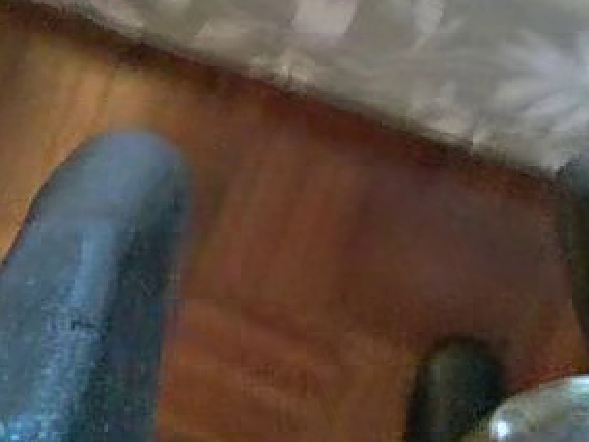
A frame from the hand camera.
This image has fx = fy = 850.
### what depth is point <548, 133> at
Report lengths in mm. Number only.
393

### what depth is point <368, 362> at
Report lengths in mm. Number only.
669

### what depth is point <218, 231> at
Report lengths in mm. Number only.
676

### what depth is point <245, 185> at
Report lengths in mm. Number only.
672

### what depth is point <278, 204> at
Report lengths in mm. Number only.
670

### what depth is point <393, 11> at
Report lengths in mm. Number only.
330

